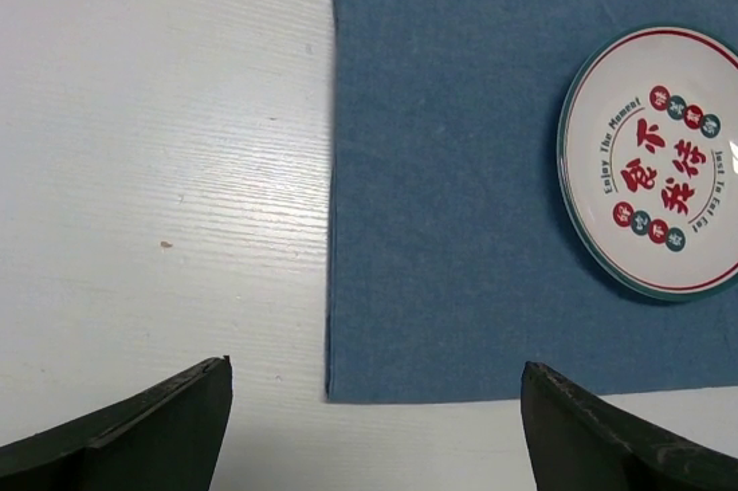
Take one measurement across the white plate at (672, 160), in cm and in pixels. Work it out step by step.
True size ≈ 20.1 cm
Edges: (672, 26), (672, 299)
Size in pixels = 299 - 26 = 273 px
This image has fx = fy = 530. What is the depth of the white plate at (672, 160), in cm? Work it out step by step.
Distance = focal length * true size / size in pixels = 530 * 20.1 / 273 = 39.0 cm
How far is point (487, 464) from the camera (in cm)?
36.2
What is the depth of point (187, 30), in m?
0.314
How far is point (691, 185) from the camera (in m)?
0.398
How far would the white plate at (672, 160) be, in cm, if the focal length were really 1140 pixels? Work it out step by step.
Distance = focal length * true size / size in pixels = 1140 * 20.1 / 273 = 83.9 cm
